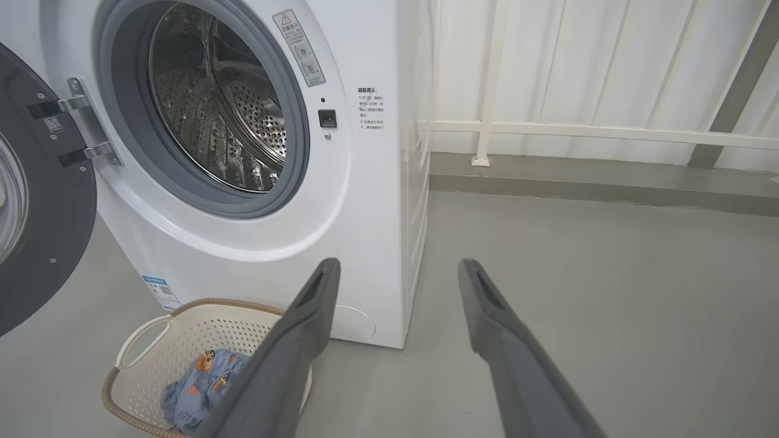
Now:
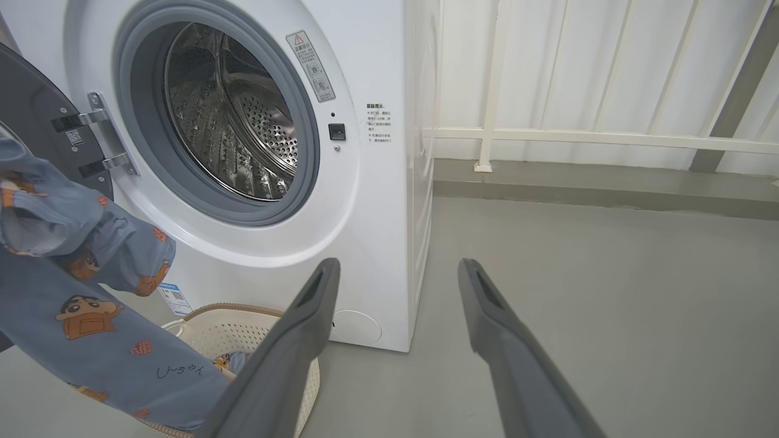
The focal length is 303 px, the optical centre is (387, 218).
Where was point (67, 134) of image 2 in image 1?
[45, 121]
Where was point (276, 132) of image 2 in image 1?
[268, 123]
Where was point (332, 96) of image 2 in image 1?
[322, 80]
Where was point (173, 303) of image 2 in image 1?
[161, 298]
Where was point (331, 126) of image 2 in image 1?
[321, 113]
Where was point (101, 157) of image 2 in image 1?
[82, 145]
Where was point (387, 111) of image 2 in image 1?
[379, 95]
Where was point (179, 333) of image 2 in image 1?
[166, 329]
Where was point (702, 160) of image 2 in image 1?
[700, 155]
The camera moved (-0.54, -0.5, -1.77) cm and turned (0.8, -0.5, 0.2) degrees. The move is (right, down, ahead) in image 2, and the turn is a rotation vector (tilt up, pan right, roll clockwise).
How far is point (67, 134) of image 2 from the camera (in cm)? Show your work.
Same point in image 1: (45, 121)
Lens distortion: too large to triangulate
Depth ≈ 41.2 cm
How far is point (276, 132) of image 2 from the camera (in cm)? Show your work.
Same point in image 1: (268, 123)
Lens distortion: small
Corrected for the turn = (268, 123) rotated by (-0.8, 0.5, -0.2) degrees = (271, 128)
Parallax in x = 271 - 276 = -5 px, too small to triangulate
Depth ≈ 77.8 cm
